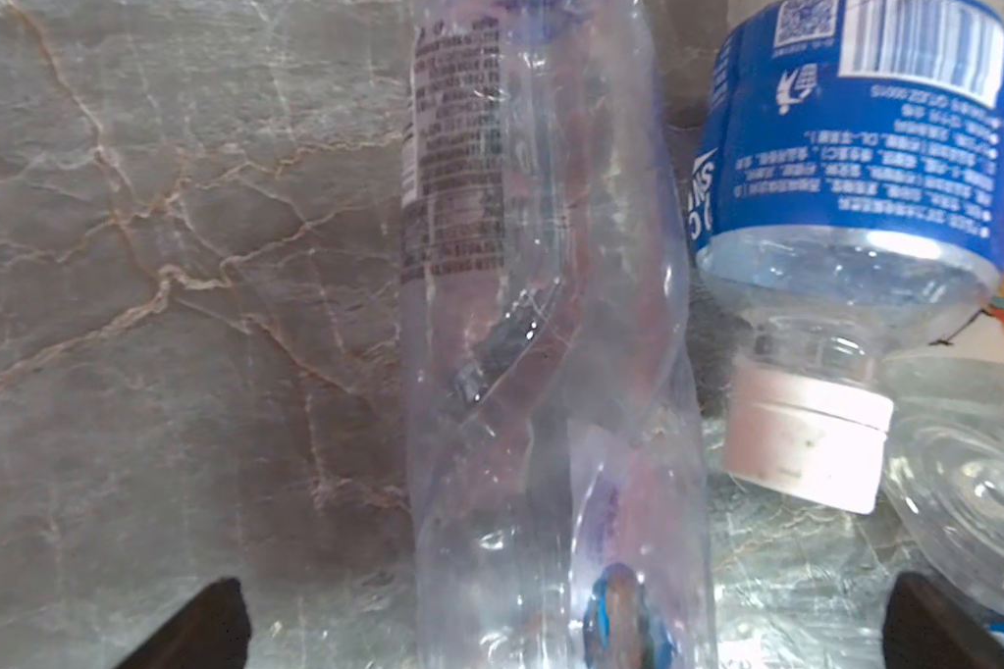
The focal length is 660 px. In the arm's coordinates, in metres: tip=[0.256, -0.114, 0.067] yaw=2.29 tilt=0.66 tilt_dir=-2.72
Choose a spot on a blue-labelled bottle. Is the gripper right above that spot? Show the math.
Blue-labelled bottle: pixel (870, 91)
Where the gripper would land: (501, 519)
Gap right in the picture ≈ 0.057 m
Gap up in the picture ≈ 0.077 m
Picture right, in the arm's axes = (cos(yaw), sin(yaw)) = (cos(2.29), sin(2.29)) = (-0.659, 0.752)
Picture up, in the arm's axes = (-sin(yaw), cos(yaw)) = (-0.752, -0.659)
Move = gap right × picture right + gap up × picture up = 0.057 × (-0.659, 0.752) + 0.077 × (-0.752, -0.659) = (-0.095, -0.008) m
Goal = tip + move = (0.256, -0.114) + (-0.095, -0.008) = (0.161, -0.122) m
Distance to move = √((-0.095)² + (-0.008)²) = 0.095 m
Lined up (within 0.02 m)? 0.095 ≥ 0.02, so no
